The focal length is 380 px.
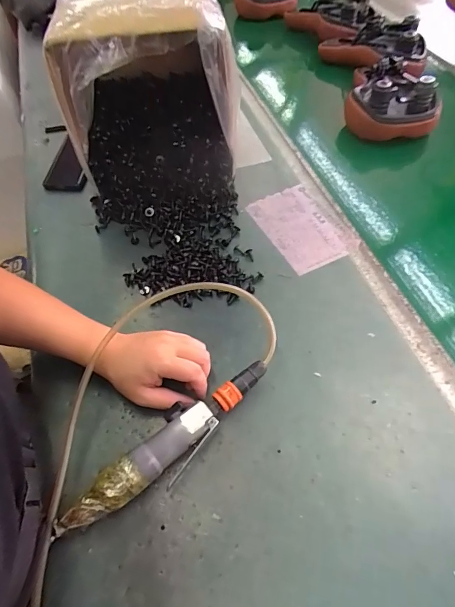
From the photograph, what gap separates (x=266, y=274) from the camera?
0.605 meters

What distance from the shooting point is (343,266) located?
0.607 metres

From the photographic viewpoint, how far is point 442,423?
0.474 metres

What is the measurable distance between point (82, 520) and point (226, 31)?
63.0 centimetres

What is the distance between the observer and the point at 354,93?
0.795 metres

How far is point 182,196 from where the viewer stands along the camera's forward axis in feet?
2.209

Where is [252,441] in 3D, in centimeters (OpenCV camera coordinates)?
(3.0, 16.5, 46.5)

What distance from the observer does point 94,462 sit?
0.453m

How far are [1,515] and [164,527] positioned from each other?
186 mm

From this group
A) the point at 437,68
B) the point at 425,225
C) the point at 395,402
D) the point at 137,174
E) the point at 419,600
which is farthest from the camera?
the point at 425,225

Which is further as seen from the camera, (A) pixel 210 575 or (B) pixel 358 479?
(B) pixel 358 479

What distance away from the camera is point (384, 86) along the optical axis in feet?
2.468

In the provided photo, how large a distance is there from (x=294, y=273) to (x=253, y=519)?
0.343m

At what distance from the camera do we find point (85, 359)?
460 mm

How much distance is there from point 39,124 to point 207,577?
905mm

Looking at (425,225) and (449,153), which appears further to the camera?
(425,225)

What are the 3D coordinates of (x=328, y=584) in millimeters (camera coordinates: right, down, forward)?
(98, 274, 382)

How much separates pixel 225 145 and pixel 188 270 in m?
0.254

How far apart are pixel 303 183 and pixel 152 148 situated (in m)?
0.286

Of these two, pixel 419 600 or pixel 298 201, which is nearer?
pixel 419 600

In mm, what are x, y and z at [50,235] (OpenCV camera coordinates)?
(-307, -119, 664)

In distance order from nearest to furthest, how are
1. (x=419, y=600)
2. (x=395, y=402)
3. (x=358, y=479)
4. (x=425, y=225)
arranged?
(x=419, y=600) → (x=358, y=479) → (x=395, y=402) → (x=425, y=225)

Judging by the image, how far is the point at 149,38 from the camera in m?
0.527
